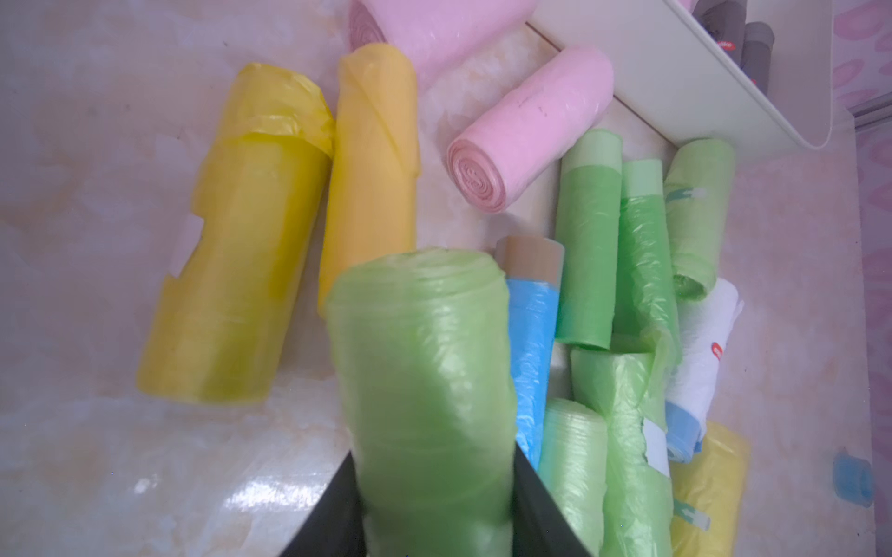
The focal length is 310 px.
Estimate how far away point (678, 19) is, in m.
0.208
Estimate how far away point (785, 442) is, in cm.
34.4
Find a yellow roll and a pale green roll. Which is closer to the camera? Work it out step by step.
Yellow roll: at (215, 341), depth ≈ 12.1 cm
Pale green roll: at (701, 171), depth ≈ 26.4 cm
Compare the depths: 12.1 < 26.4
Answer: yellow roll
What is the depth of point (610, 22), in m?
0.223
